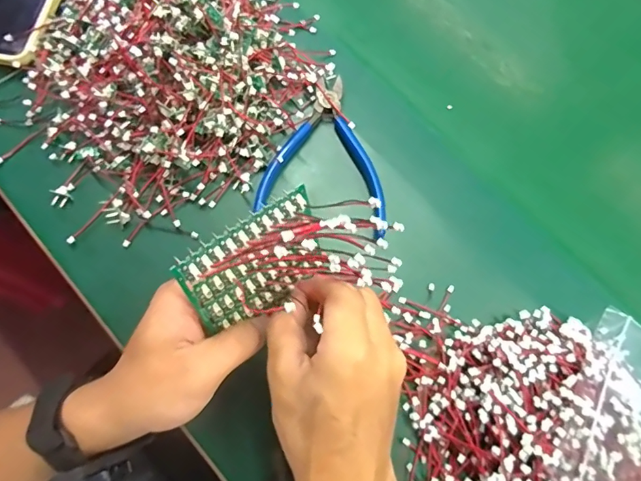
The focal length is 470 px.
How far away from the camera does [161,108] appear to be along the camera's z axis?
356 mm

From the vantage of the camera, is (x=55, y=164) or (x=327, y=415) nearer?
(x=327, y=415)

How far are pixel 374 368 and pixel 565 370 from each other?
0.483 feet

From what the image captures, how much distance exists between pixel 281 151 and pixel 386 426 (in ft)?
0.726

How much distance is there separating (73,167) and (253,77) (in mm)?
162

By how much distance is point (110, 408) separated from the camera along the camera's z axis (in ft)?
0.847

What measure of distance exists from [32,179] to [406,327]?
1.030ft

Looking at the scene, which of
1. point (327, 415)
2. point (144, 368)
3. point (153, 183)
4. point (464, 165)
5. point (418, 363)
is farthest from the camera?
point (464, 165)

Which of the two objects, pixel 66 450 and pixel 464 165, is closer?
pixel 66 450

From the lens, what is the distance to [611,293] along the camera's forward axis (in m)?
0.894

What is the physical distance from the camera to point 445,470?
0.314 m

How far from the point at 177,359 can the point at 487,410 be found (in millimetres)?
196

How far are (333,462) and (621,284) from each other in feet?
2.800

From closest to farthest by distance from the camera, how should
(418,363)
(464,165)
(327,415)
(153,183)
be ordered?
(327,415) < (418,363) < (153,183) < (464,165)

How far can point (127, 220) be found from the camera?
1.182 ft

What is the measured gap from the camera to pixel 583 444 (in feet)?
0.905

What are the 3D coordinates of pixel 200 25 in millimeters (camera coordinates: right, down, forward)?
(-94, -168, 365)

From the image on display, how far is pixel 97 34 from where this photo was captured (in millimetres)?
373

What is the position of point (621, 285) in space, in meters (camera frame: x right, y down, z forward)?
(0.566, 0.085, 0.877)

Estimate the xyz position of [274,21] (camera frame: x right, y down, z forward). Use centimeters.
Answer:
(-4.0, -19.0, 40.5)

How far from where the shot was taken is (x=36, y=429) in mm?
267

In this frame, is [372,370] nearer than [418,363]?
Yes

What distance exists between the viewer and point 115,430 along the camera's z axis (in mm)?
259
